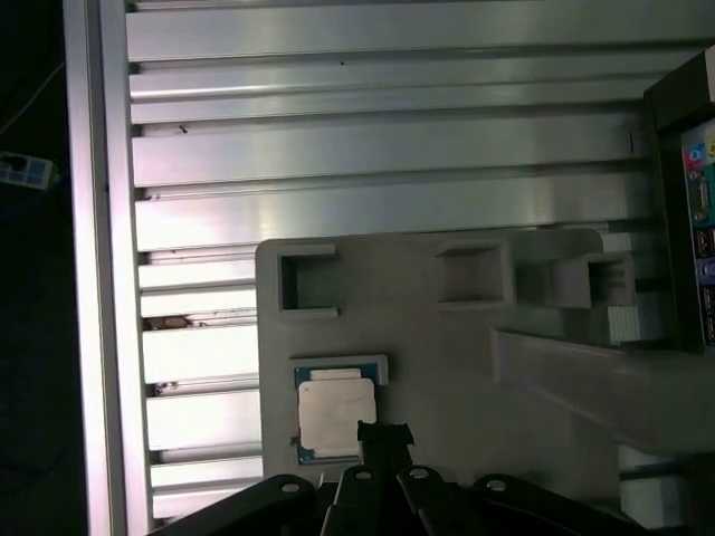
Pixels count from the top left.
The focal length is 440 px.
In this photo, of the surface at <38, 329> and the cpu at pixel <336, 412>, the more distant one is the surface at <38, 329>.
The segment joining the cpu at pixel <336, 412> and the surface at <180, 294> has a length of 4.6 inches.
The distance from the surface at <369, 374> to the surface at <409, 195> is 4.4 inches.
From the surface at <241, 176> to the surface at <102, 29> it is 5.0 inches.
The estimated depth of the surface at <179, 259> from the camera is 10.6 inches.
From the lens, the surface at <241, 176> is about 10.7 inches away.
The surface at <409, 195> appears at a camera distance of 10.9 inches.
